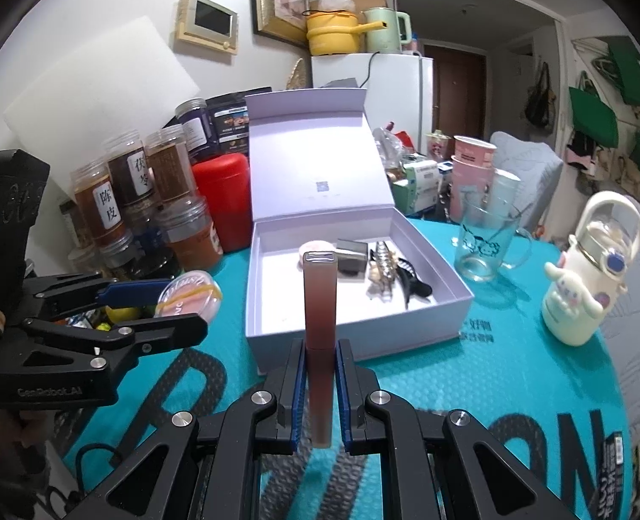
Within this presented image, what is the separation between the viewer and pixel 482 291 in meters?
0.310

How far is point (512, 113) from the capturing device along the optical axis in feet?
6.521

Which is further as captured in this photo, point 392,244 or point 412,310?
point 392,244

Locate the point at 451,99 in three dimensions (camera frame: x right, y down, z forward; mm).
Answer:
(1862, -2339, 2894)

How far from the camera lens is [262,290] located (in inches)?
13.20

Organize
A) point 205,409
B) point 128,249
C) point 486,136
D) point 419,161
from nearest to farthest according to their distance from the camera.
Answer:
point 205,409, point 128,249, point 419,161, point 486,136

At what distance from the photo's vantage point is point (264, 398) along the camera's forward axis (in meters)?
0.075

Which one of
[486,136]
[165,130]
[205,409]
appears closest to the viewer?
[205,409]

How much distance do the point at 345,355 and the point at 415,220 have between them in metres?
0.422

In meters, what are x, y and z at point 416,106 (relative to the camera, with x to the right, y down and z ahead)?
(0.396, -0.643, 0.900)

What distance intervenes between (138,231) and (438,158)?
869 millimetres

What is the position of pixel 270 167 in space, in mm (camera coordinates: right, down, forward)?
(-81, -154, 408)

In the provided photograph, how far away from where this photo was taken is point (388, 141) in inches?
20.92

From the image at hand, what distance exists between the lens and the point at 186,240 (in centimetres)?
33.0

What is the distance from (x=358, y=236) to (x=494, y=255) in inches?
8.48

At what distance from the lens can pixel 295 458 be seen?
0.164 meters

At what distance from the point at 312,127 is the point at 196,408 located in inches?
18.27

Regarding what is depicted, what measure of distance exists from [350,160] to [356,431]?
420 mm

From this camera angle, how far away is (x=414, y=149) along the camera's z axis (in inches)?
31.33

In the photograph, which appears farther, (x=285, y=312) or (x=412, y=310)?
(x=285, y=312)

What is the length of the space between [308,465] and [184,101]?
1.912 ft

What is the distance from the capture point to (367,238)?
16.89 inches

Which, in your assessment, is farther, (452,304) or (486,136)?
(486,136)
